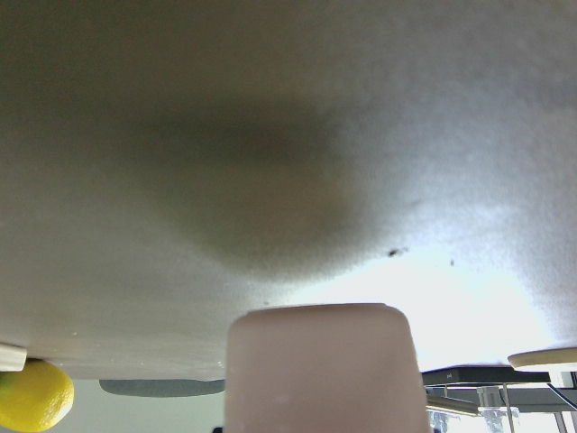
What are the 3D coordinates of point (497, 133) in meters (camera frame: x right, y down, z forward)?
(0.033, -0.013, 0.067)

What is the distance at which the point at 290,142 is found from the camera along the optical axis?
6.8 centimetres

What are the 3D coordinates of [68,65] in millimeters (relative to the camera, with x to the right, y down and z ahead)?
(-28, -19, 52)

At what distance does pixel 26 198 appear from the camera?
0.283ft

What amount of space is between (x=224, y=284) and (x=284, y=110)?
0.10 meters

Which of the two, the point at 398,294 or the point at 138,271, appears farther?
the point at 398,294

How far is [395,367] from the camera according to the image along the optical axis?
0.11 meters

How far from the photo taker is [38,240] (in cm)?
10.8

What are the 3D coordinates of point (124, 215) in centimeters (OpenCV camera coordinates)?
(-3.7, 0.0, 9.4)

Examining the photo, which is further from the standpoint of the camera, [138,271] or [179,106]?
[138,271]

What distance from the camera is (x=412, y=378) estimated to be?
0.367ft

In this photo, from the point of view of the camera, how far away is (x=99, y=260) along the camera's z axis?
0.406 ft

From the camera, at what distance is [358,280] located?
0.15 metres

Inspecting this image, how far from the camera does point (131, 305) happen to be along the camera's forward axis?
18.2cm

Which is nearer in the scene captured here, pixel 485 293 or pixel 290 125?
pixel 290 125

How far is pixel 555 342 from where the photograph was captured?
1.064 ft

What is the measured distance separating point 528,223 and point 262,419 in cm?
8.1

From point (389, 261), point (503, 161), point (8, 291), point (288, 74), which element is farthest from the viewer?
point (8, 291)

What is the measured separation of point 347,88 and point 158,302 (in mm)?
147

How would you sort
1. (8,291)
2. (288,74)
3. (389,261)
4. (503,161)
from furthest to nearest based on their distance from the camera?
(8,291) > (389,261) > (503,161) > (288,74)

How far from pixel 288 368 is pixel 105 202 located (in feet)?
0.19

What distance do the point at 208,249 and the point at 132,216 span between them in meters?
0.03

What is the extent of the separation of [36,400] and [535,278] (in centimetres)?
41.7
